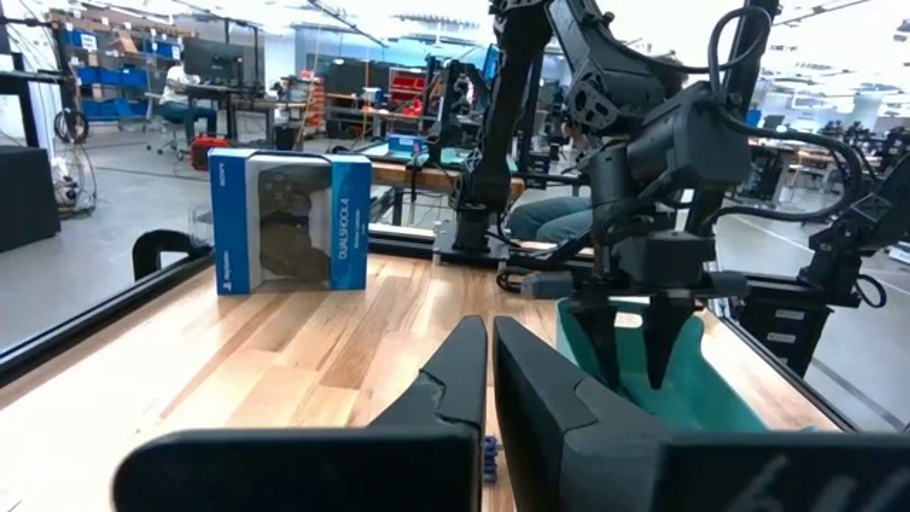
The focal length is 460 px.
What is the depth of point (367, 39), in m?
4.605
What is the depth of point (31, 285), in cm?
206.6
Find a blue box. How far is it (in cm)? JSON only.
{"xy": [289, 196], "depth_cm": 55.0}
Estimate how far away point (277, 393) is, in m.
0.388
